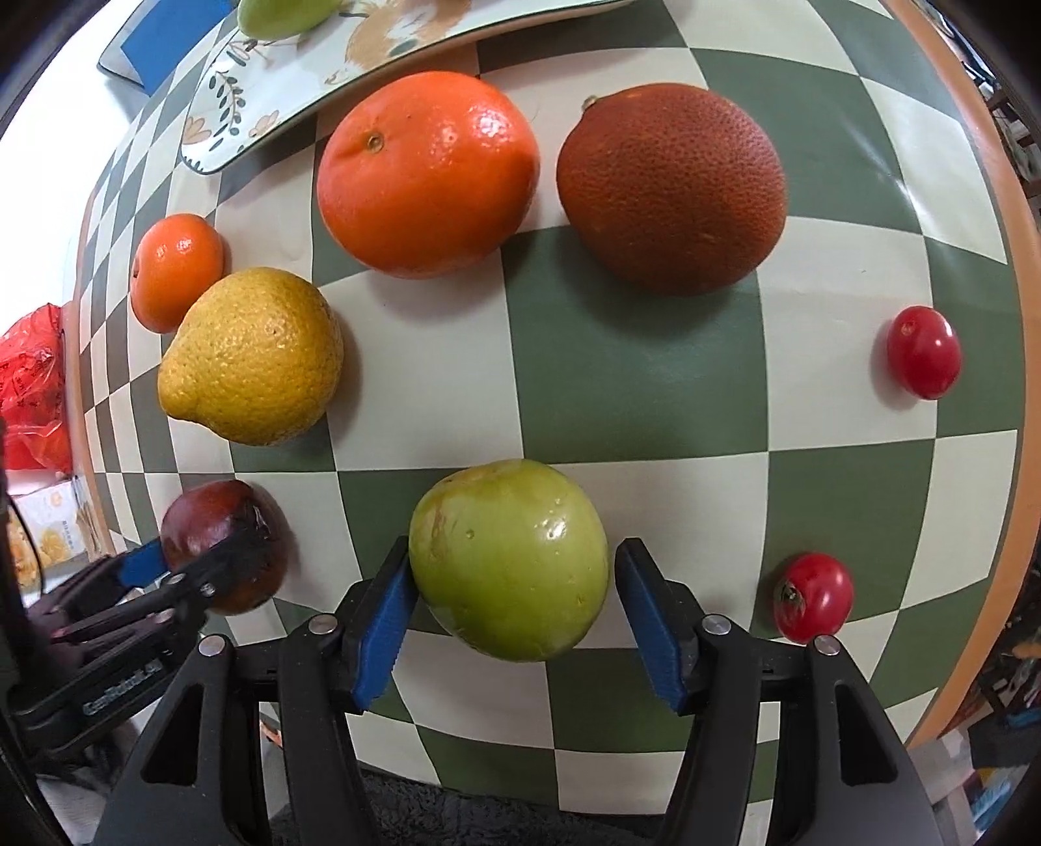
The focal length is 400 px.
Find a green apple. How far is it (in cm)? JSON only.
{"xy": [507, 545], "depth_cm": 8.6}
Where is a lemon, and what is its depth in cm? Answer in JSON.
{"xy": [251, 365], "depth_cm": 9.5}
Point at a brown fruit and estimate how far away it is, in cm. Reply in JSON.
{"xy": [670, 183], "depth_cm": 6.1}
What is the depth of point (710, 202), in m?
0.061
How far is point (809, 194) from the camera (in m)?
0.086
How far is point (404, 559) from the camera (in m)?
0.102
